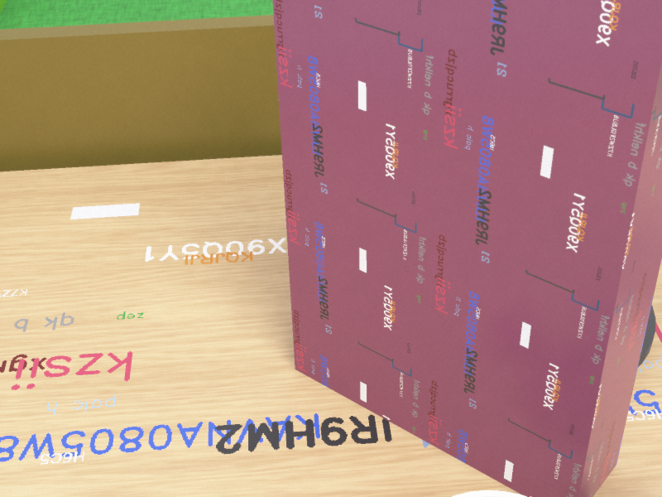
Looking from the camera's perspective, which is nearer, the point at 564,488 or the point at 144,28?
the point at 564,488

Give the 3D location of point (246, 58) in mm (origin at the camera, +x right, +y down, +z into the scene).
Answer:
(-69, -155, 829)

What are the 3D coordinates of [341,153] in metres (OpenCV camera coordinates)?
(0.005, -0.049, 0.526)

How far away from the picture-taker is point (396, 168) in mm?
506

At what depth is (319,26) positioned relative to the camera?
49.2cm

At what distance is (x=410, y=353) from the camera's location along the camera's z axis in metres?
0.572

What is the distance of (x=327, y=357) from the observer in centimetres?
62.5

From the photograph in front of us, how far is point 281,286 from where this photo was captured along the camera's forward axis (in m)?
0.725

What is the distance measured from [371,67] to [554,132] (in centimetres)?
9.7

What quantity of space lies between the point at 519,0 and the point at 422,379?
24.1cm

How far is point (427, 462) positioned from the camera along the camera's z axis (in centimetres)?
59.2

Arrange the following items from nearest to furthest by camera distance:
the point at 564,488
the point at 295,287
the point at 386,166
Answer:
the point at 386,166, the point at 564,488, the point at 295,287

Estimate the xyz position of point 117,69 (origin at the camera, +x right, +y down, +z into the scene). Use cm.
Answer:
(-17.4, -14.5, 82.6)

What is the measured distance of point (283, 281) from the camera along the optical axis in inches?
28.70

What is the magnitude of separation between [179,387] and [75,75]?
312 mm

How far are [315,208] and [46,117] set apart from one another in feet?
1.234

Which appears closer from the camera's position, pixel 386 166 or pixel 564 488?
pixel 386 166

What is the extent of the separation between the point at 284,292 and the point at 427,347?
18.2 cm

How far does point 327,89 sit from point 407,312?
0.431 feet

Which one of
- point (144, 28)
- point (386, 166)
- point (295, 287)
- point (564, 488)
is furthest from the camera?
point (144, 28)

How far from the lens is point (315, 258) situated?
0.584 meters

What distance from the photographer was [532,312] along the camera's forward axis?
0.495m
